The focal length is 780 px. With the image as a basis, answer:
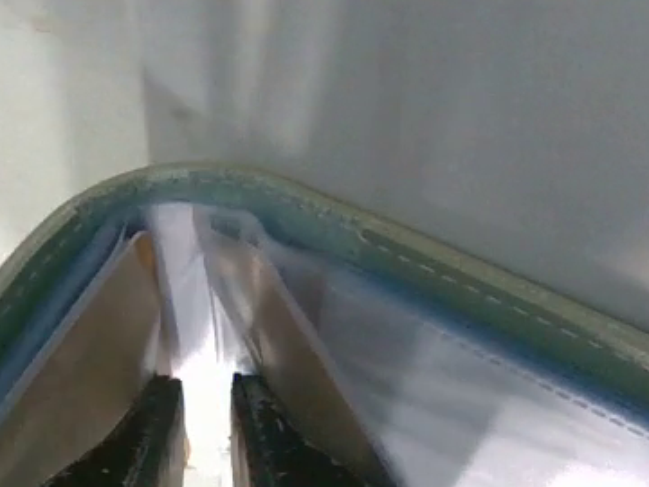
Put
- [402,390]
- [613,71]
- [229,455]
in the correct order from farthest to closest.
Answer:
1. [229,455]
2. [402,390]
3. [613,71]

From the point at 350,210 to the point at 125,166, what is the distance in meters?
0.041

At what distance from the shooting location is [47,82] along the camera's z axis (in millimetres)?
118

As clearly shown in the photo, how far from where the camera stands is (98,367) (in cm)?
11.5

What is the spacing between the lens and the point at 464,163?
0.091 meters

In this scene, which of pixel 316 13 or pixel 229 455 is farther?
pixel 229 455

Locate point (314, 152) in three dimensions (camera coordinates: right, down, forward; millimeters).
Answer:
(-2, -11, 101)

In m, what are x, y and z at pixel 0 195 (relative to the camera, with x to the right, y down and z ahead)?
(-0.066, -0.010, 0.151)

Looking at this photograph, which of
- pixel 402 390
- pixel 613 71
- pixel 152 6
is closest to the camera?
pixel 613 71

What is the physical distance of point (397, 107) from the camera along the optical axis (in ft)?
0.295

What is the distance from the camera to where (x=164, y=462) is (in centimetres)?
10.2

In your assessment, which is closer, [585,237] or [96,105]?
[585,237]

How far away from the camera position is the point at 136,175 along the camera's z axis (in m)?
0.115

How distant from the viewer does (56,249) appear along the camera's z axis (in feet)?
0.366

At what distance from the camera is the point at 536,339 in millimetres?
101

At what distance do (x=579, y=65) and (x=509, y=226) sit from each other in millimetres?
22

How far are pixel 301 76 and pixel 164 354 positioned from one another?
6.3 cm

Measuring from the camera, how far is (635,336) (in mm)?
94

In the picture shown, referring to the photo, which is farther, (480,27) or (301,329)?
(301,329)

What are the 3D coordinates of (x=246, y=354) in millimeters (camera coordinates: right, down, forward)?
(-13, 18, 124)

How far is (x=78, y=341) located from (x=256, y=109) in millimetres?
42

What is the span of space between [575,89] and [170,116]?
55 millimetres

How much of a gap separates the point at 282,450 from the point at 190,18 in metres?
0.056
